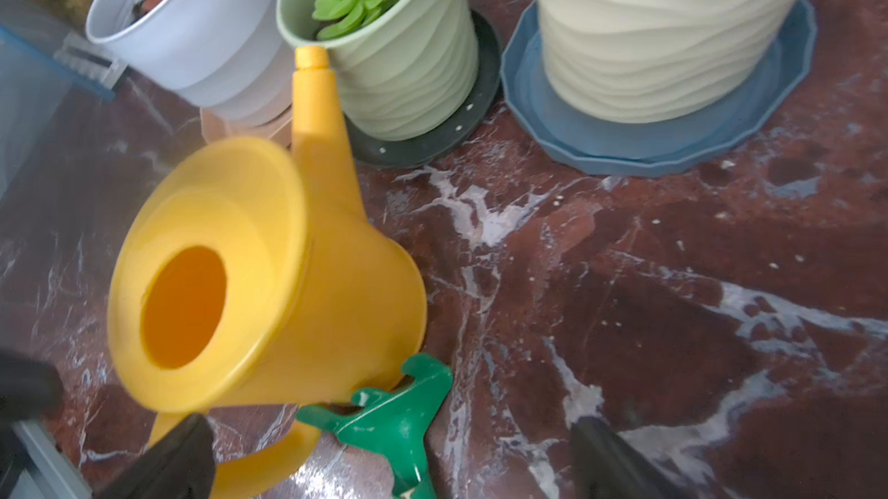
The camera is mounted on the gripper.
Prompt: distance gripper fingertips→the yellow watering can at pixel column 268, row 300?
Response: 5.1 centimetres.

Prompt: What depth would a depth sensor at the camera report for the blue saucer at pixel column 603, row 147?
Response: 20.5 centimetres.

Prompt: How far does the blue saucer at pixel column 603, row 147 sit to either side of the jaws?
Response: 11.4 centimetres to the right.

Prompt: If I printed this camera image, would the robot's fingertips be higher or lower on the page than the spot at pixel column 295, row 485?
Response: Higher.

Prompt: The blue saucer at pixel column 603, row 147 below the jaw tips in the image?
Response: No.

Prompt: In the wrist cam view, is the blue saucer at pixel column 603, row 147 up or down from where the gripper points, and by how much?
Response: 2.6 centimetres up.

